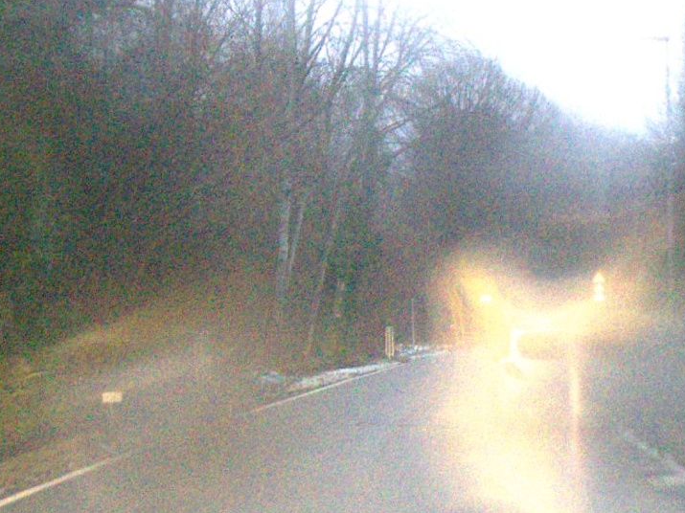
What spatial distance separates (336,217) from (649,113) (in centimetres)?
2297

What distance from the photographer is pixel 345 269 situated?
196 ft

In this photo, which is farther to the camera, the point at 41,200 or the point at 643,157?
the point at 643,157

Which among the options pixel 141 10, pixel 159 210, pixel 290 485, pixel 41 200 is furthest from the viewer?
pixel 159 210

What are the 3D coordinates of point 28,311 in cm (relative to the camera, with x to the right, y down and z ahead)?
(-465, 78, 2292)

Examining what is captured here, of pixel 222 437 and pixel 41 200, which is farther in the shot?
pixel 41 200

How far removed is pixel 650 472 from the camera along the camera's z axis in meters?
16.6

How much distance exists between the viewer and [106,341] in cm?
2717

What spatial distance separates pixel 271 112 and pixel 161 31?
239 centimetres

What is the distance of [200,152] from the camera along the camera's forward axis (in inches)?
1061

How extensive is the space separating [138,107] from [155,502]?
44.9 feet

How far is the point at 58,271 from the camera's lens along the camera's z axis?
2567 centimetres

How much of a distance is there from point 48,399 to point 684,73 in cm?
1928

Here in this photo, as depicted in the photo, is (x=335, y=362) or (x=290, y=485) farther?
(x=335, y=362)

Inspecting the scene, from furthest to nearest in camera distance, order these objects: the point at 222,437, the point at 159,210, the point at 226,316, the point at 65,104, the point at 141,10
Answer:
the point at 226,316, the point at 159,210, the point at 141,10, the point at 65,104, the point at 222,437

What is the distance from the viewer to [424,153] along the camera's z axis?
181 feet

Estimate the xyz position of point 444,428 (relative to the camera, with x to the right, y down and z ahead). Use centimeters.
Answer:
(147, 237, 2222)

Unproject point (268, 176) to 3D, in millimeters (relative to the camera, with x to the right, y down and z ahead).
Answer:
(-1625, -1666, 34103)

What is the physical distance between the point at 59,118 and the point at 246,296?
1926 centimetres

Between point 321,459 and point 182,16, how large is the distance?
11.7 meters

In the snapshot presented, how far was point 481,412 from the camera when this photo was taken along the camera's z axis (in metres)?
22.1

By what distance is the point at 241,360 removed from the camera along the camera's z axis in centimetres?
4572

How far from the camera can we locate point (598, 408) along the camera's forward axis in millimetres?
22132
